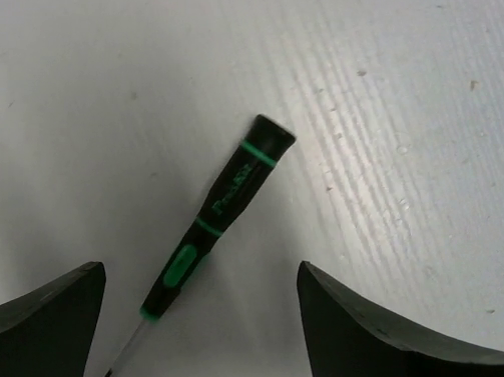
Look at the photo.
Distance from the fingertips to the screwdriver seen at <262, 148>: 0.053 m.
